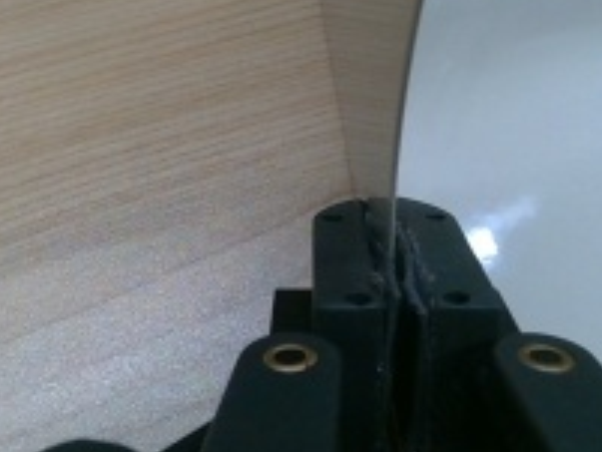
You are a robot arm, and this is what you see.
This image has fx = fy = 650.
Which is the more distant of the spot at [202, 417] and the spot at [456, 169]?
the spot at [456, 169]
what depth is the spot at [537, 387] at
2.5 inches
what depth is the spot at [396, 339] at
3.2 inches
What distance separates the spot at [456, 169] from the spot at [411, 202]?
1.4 inches
